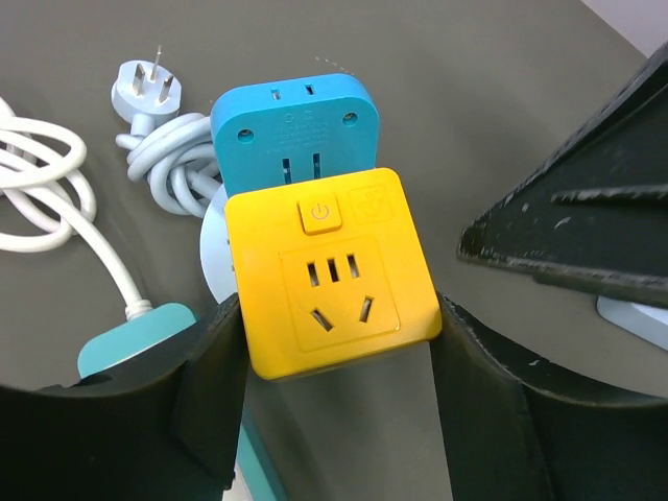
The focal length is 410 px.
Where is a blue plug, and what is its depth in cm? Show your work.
Location: (294, 119)
Opposite edges: (213, 145), (378, 113)
Span in pixels = √((378 - 213)² + (145 - 113)²) = 168 px
Physical span ≈ 6.0 cm
Distance = focal length × physical span / span in pixels = 410 × 6.0 / 168 = 14.6 cm
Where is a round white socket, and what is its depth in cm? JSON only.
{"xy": [216, 252], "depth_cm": 18.2}
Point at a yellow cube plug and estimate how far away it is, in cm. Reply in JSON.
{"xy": [332, 273], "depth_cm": 12.5}
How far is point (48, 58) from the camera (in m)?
0.25
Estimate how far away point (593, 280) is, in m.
0.10
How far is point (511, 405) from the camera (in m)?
0.07
